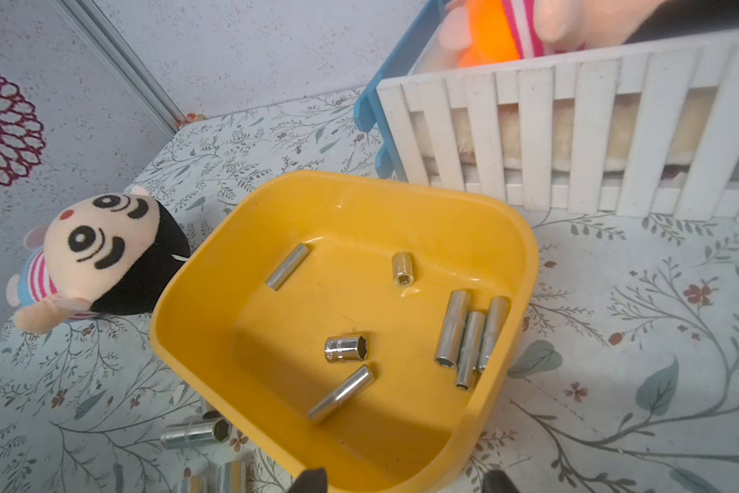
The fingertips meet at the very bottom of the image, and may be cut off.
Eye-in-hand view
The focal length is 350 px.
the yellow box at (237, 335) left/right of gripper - Left
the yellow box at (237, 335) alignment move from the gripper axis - Left 14 cm / down 7 cm
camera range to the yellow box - 30 cm
